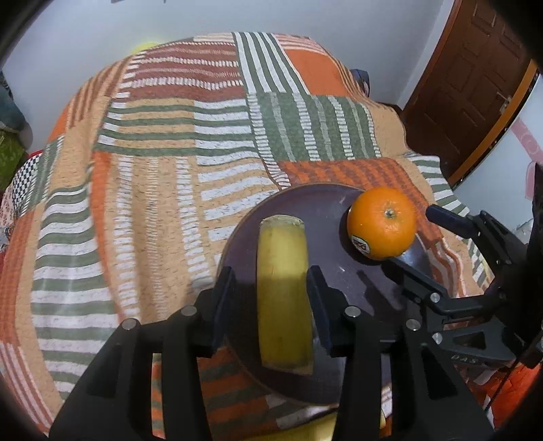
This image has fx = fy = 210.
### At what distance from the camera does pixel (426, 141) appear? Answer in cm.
144.3

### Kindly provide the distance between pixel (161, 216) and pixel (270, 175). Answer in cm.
12.3

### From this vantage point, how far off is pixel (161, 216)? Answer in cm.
16.9

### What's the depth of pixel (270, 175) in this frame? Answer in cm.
22.6

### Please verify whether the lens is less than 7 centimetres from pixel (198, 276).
No.

